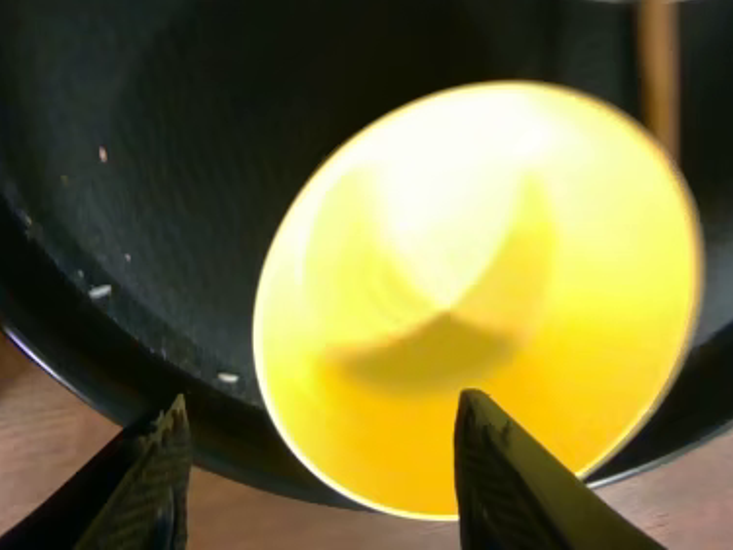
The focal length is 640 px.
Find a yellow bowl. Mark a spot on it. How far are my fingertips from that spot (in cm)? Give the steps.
Where the fingertips would meet: pixel (319, 424), depth: about 9.5 cm
Yellow bowl: pixel (484, 260), depth: about 20.9 cm
Ahead = object depth - fingertip depth = 20.9 - 9.5 = 11.4 cm
Right of the fingertips: about 5.3 cm
Down from the fingertips: about -1.4 cm
Distance = sqrt(ahead^2 + right^2 + down^2) = sqrt(11.4^2 + 5.3^2 + (-1.4)^2) = 12.6 cm
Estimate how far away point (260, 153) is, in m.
0.188
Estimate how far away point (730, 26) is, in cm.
20.3
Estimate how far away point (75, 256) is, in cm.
18.6
